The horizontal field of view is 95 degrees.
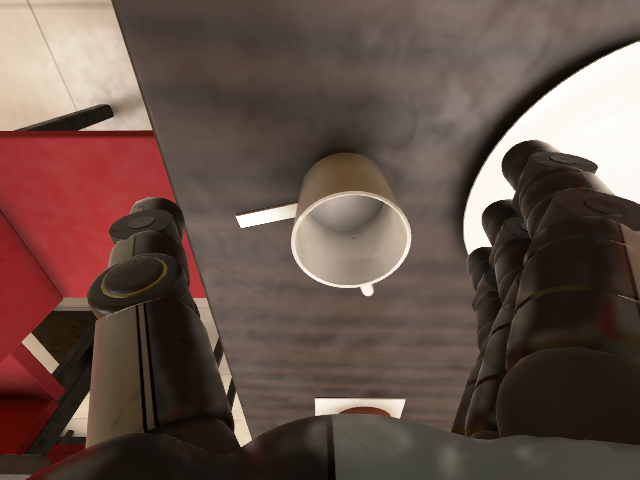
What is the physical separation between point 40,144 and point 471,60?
747mm

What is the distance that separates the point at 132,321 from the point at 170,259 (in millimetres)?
29

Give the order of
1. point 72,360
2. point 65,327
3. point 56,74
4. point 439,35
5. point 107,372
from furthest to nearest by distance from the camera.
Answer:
point 65,327 → point 72,360 → point 56,74 → point 439,35 → point 107,372

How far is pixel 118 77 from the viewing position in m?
0.904

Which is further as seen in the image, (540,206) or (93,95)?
(93,95)

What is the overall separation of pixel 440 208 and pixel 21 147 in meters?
0.774

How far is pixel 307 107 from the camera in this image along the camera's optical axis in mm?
250

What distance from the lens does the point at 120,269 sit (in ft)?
0.316

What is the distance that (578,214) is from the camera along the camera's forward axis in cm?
7.6

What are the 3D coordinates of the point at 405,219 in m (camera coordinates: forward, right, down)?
(0.208, 0.060, -0.014)

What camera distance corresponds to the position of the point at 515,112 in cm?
25.1

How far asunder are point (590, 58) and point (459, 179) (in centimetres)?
12.5

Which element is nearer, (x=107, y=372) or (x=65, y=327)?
(x=107, y=372)

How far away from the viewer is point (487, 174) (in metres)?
0.264

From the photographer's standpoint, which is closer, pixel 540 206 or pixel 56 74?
pixel 540 206

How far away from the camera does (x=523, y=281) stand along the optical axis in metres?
0.070

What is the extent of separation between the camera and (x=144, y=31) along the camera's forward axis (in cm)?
22.1

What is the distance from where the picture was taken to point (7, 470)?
775 mm

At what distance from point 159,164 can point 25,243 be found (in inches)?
17.11

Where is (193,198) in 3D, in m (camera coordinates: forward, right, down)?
(0.301, -0.129, -0.042)

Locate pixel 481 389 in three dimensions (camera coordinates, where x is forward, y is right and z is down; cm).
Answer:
(7.6, 4.2, 3.9)

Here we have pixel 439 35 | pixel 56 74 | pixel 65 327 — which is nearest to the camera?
pixel 439 35

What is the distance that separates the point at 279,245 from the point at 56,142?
0.556 metres
